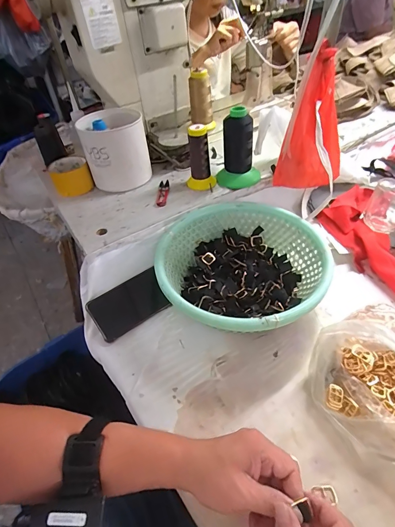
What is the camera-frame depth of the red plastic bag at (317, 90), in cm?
55.7
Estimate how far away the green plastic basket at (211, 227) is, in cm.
52.3
